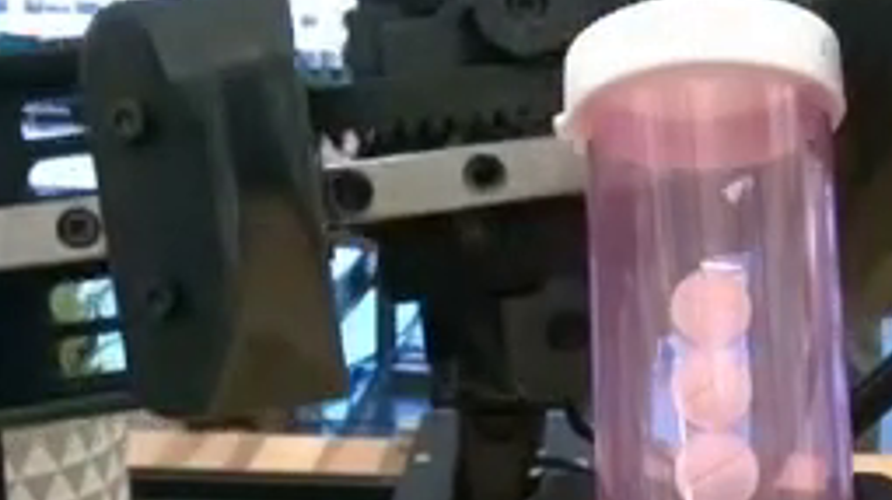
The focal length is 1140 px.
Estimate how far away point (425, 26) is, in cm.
18.4
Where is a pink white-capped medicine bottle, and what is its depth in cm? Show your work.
Pixel: (697, 71)
Edge pixels: (598, 372), (846, 363)
Span in the image = √((846 − 598)² + (372 − 363)²) = 248 px
Real span ≈ 2.2 cm
Distance = focal length × real span ÷ span in the image = 1140 × 2.2 ÷ 248 = 10.1 cm
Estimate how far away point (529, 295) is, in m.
0.187
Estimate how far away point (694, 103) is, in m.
0.102
